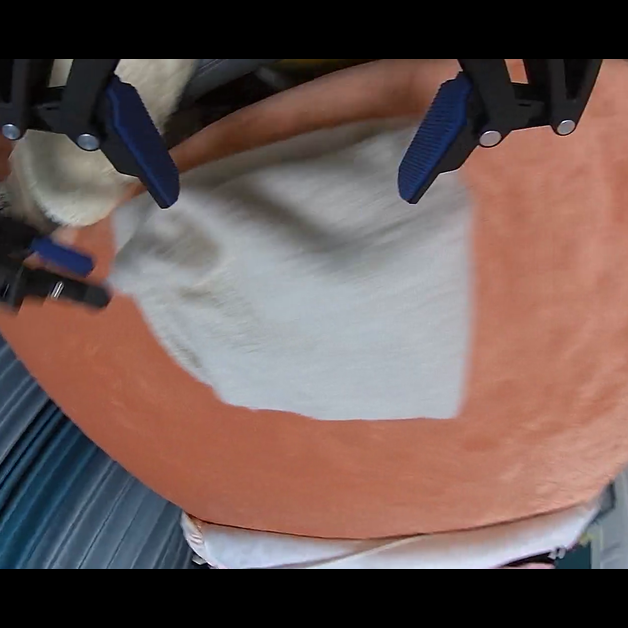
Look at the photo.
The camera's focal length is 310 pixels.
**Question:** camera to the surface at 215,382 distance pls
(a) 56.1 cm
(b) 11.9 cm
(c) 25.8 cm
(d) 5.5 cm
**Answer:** c

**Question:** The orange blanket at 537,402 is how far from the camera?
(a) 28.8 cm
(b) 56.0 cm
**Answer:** a

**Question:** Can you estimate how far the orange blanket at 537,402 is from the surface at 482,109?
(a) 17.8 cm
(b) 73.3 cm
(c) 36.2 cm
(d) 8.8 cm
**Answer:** c

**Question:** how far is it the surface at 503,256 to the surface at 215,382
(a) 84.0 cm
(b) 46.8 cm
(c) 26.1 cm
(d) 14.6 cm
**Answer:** c

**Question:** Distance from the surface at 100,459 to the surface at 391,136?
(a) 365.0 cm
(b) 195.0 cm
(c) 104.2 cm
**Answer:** b

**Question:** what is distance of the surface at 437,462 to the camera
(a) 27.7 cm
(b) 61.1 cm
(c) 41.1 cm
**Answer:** c

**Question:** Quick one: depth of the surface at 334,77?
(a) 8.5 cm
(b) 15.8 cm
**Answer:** b

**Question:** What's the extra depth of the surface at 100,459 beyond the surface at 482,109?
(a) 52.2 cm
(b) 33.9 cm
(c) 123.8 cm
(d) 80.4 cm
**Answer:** c

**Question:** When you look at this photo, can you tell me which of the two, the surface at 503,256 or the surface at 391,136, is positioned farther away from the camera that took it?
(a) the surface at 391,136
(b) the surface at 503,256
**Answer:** b

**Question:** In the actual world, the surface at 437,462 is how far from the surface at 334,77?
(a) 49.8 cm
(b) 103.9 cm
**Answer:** a

